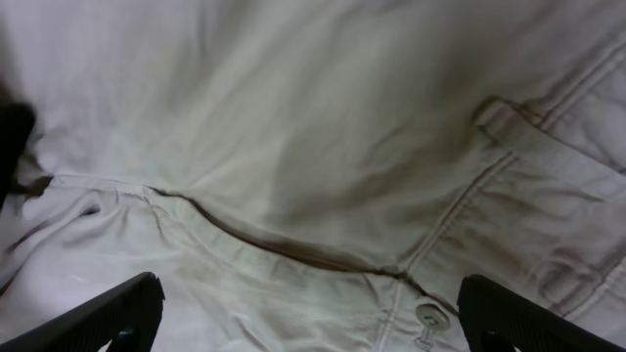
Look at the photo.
Is the separation between the button at (428,315) and the tool tip below 7 cm?
nope
